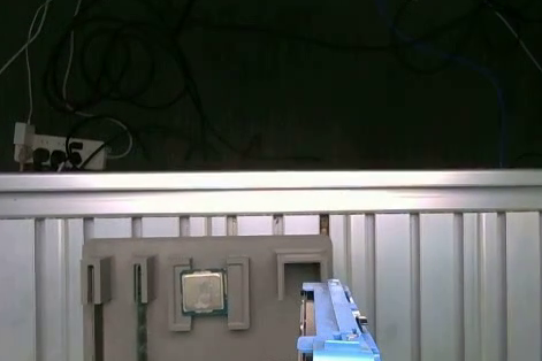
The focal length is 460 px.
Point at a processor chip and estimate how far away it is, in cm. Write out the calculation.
Pixel: (204, 287)
Endpoints: (203, 270), (203, 313)
Apparent size = 313 - 270 = 43 px
Physical size ~ 3.5 cm
Distance from the camera = focal length * physical size / apparent size = 460 * 3.5 / 43 = 37.4 cm
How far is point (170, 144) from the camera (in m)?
1.199
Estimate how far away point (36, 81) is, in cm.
119.0
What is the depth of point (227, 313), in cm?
37.3
